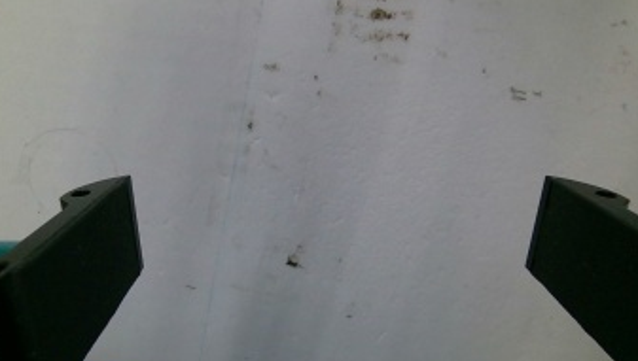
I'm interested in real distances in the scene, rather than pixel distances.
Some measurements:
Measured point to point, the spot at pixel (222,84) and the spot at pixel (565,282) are 0.175 m apart.
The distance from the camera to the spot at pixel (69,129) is 0.213 m.
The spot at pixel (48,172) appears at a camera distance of 0.215 m.
